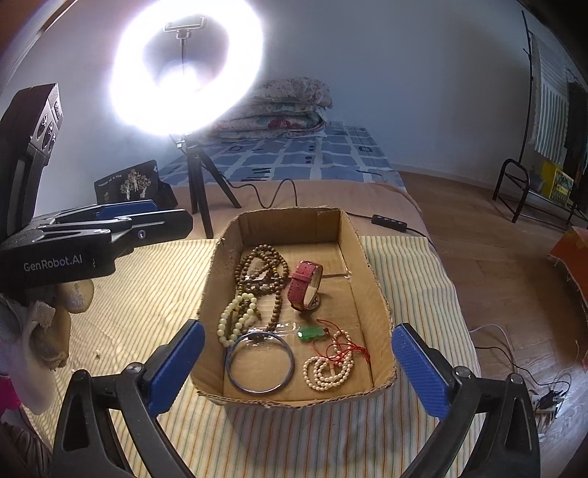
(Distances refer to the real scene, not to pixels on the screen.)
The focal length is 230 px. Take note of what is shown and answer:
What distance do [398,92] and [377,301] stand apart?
1.615 meters

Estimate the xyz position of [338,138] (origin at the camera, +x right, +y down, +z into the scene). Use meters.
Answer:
(0.224, -0.609, 1.050)

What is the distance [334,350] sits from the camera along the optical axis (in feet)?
0.739

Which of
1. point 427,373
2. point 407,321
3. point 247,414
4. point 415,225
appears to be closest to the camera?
point 427,373

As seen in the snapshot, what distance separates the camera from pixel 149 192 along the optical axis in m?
0.441

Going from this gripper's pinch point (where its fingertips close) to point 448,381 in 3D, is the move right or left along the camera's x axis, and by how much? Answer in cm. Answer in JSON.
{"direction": "right", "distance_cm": 5.4}

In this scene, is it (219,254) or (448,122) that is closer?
(219,254)

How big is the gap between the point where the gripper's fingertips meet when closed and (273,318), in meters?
0.139

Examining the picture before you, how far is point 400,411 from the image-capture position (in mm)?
172

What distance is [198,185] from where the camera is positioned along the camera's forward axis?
1.253ft

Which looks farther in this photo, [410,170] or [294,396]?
[410,170]

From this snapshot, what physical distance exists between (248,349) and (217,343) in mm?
37

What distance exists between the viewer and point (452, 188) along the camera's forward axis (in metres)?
1.331

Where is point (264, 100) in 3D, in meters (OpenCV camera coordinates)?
(-0.152, -0.756, 0.912)

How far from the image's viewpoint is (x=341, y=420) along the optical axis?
175 millimetres

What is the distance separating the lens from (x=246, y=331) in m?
0.247

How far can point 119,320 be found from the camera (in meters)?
0.262

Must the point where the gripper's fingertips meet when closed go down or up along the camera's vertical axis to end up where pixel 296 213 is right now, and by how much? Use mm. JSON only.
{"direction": "up", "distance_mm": 99}

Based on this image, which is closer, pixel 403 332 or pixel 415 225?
pixel 403 332

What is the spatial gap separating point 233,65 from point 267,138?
86.3cm

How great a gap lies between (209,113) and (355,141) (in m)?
0.873

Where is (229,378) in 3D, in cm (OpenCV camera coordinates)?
(-7.0, 13.0, 20.6)

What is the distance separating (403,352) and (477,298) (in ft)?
2.747

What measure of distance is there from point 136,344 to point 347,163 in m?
0.761

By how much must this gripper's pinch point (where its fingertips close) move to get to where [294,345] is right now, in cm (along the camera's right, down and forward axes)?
(-0.3, 6.2, 10.7)

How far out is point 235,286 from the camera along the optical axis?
0.302m

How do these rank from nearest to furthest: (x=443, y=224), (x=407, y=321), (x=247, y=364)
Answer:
(x=247, y=364) → (x=407, y=321) → (x=443, y=224)
